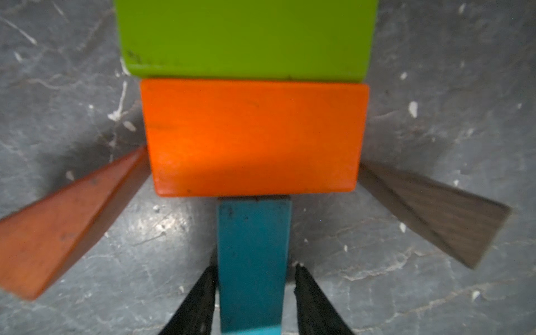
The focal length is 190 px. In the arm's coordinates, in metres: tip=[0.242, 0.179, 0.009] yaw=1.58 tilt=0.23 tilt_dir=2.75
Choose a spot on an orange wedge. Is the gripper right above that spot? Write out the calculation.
Orange wedge: at (58, 232)
Spot straight below the gripper: (259, 274)
Gap right in the picture ≈ -0.061 m
Gap up in the picture ≈ 0.042 m
Picture right, in the arm's axes = (cos(yaw), sin(yaw)) = (cos(1.58), sin(1.58)) = (-0.009, 1.000)
Picture up, in the arm's axes = (-sin(yaw), cos(yaw)) = (-1.000, -0.009)
Move = gap right · picture right + gap up · picture up = -0.061 · (-0.009, 1.000) + 0.042 · (-1.000, -0.009) = (-0.041, -0.061) m
New position = tip + move = (0.242, 0.179) + (-0.041, -0.061) = (0.201, 0.118) m
Length of the move = √((-0.041)² + (-0.061)²) = 0.073 m
Lined up (within 0.02 m)? 0.073 ≥ 0.02, so no
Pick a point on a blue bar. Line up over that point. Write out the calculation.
Blue bar: at (252, 246)
Spot straight below the gripper: (259, 274)
Gap right in the picture ≈ -0.005 m
Gap up in the picture ≈ 0.026 m
Picture right, in the arm's axes = (cos(yaw), sin(yaw)) = (cos(1.58), sin(1.58)) = (-0.009, 1.000)
Picture up, in the arm's axes = (-sin(yaw), cos(yaw)) = (-1.000, -0.009)
Move = gap right · picture right + gap up · picture up = -0.005 · (-0.009, 1.000) + 0.026 · (-1.000, -0.009) = (-0.026, -0.005) m
New position = tip + move = (0.242, 0.179) + (-0.026, -0.005) = (0.216, 0.174) m
Length of the move = √((-0.026)² + (-0.005)²) = 0.026 m
Lined up already (within 0.02 m)? 0.026 ≥ 0.02, so no
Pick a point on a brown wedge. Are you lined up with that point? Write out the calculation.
Brown wedge: at (440, 212)
Spot straight below the gripper: (259, 274)
Gap right in the picture ≈ 0.060 m
Gap up in the picture ≈ 0.043 m
Picture right, in the arm's axes = (cos(yaw), sin(yaw)) = (cos(1.58), sin(1.58)) = (-0.009, 1.000)
Picture up, in the arm's axes = (-sin(yaw), cos(yaw)) = (-1.000, -0.009)
Move = gap right · picture right + gap up · picture up = 0.060 · (-0.009, 1.000) + 0.043 · (-1.000, -0.009) = (-0.044, 0.060) m
New position = tip + move = (0.242, 0.179) + (-0.044, 0.060) = (0.198, 0.239) m
Length of the move = √((-0.044)² + 0.060²) = 0.074 m
Lined up (within 0.02 m)? 0.074 ≥ 0.02, so no
